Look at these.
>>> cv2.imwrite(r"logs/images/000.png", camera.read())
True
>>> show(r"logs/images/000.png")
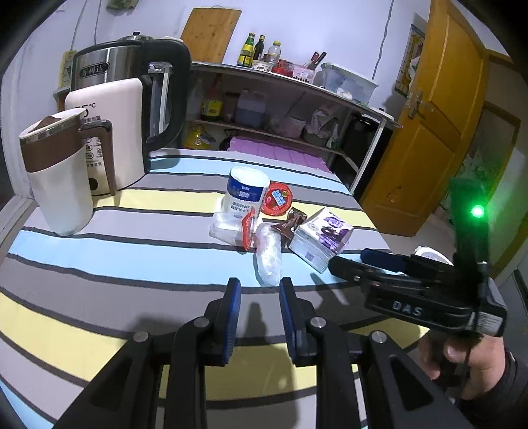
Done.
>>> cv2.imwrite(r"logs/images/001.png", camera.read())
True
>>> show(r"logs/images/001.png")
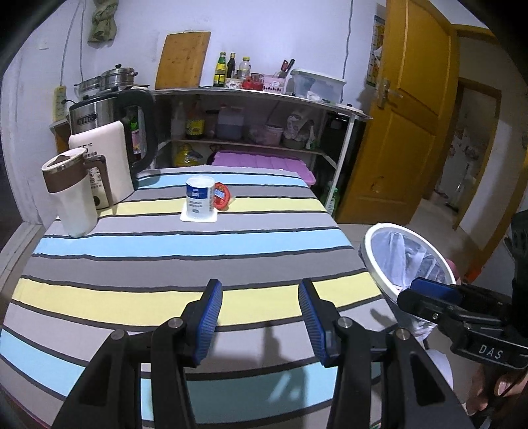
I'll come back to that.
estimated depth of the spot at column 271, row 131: 44 inches
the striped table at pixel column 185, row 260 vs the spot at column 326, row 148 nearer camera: The striped table at pixel column 185, row 260
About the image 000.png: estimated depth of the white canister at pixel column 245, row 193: 8 inches
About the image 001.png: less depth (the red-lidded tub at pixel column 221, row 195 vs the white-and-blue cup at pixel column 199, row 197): The white-and-blue cup
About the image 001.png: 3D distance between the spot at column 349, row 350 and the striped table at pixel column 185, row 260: 9 inches
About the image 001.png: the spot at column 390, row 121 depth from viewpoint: 34 inches
